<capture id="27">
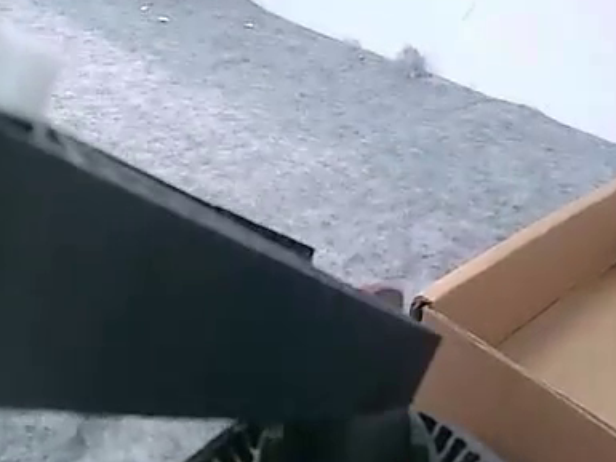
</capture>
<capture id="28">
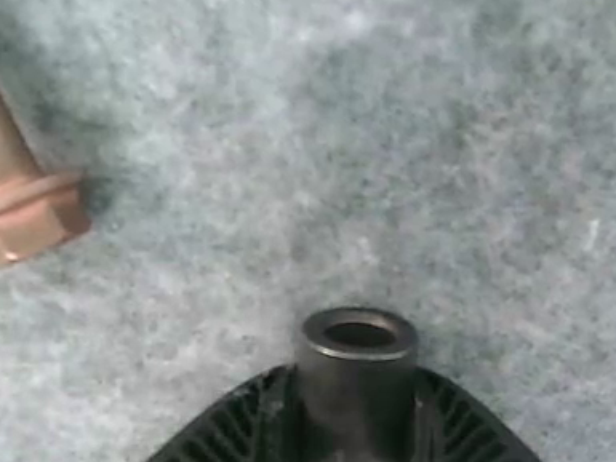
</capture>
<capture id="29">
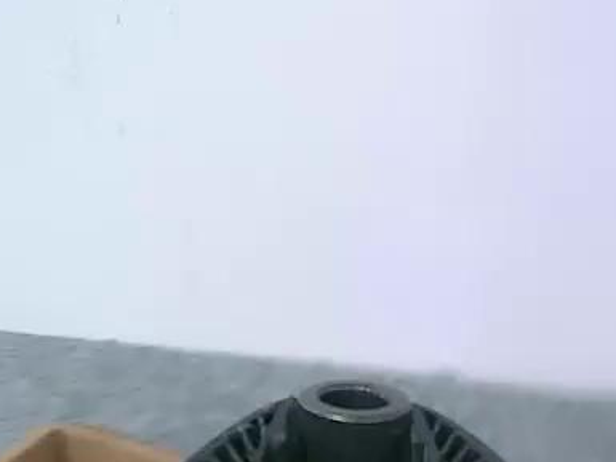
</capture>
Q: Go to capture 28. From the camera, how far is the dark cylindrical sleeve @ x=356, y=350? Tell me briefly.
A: 0.101 metres from the camera.
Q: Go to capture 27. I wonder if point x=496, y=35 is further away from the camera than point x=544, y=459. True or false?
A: True.
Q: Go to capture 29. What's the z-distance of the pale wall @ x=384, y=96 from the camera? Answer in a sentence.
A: The depth is 0.375 metres.
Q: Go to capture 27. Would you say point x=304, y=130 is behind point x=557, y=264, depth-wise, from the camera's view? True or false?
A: True.
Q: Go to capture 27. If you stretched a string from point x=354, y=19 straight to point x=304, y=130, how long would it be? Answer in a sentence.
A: It comes to 0.151 metres.
